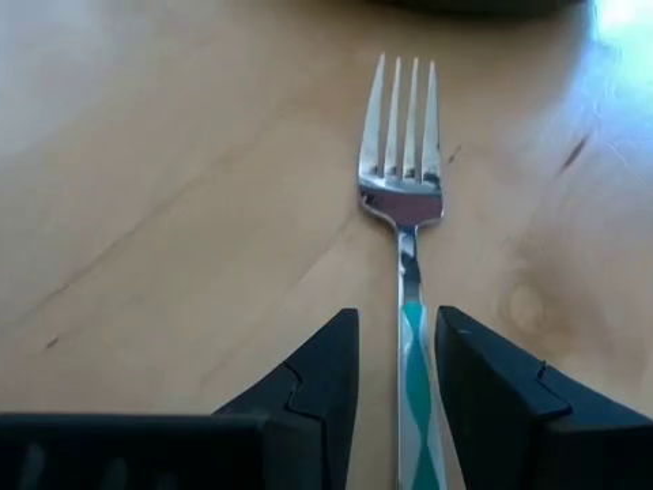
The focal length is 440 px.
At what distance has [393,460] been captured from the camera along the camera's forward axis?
0.10 metres

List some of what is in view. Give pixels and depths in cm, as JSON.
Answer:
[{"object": "fork", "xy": [403, 177], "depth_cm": 14.3}]

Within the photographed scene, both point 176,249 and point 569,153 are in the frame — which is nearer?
point 176,249

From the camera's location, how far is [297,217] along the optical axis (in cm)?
13.5

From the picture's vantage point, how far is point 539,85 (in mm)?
188

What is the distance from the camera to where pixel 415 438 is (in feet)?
0.32

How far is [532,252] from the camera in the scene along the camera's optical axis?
137 millimetres

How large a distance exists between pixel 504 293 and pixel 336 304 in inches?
1.97

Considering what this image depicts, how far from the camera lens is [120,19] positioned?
179 millimetres

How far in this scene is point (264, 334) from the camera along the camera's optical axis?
11.3 centimetres

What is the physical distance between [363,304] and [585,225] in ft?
0.28

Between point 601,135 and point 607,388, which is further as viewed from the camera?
point 601,135

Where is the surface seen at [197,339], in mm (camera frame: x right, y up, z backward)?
(-32, -24, -111)

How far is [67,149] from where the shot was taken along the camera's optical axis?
14.0cm

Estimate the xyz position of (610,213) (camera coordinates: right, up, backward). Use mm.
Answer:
(100, 11, -150)

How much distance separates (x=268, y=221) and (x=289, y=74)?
0.234ft

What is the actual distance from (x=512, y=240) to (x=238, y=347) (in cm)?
9.0

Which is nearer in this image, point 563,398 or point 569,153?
point 563,398
